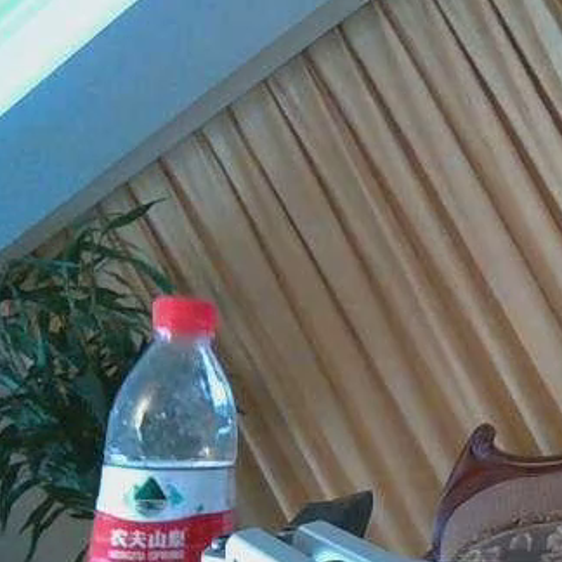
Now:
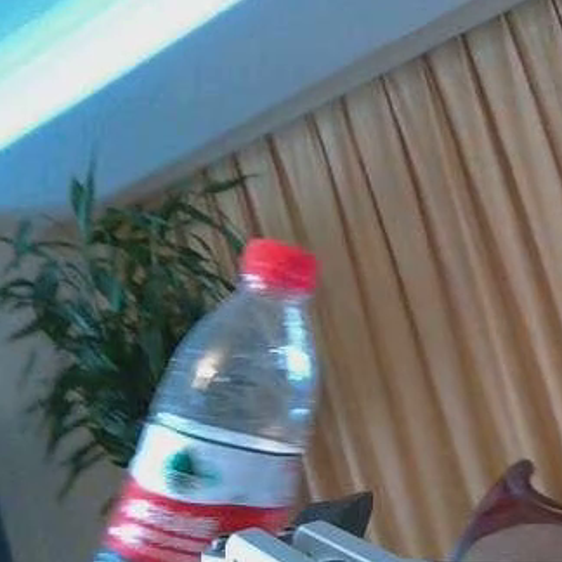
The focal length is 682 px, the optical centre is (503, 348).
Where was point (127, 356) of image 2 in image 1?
[65, 407]
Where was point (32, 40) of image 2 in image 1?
out of view
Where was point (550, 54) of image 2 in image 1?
[428, 31]
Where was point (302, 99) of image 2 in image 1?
[188, 116]
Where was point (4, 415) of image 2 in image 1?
out of view
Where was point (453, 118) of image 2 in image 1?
[345, 110]
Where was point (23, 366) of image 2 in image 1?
out of view
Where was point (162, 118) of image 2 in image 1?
[45, 160]
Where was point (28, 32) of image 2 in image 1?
out of view
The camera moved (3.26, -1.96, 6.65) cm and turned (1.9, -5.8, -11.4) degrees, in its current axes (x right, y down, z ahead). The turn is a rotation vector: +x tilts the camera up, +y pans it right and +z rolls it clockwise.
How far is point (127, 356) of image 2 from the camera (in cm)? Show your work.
Same point in image 1: (65, 407)
Lens distortion: too large to triangulate
Depth ~ 196.2 cm
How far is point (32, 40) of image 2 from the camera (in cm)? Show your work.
Same point in image 1: out of view, so can't triangulate
Depth ~ 198.1 cm
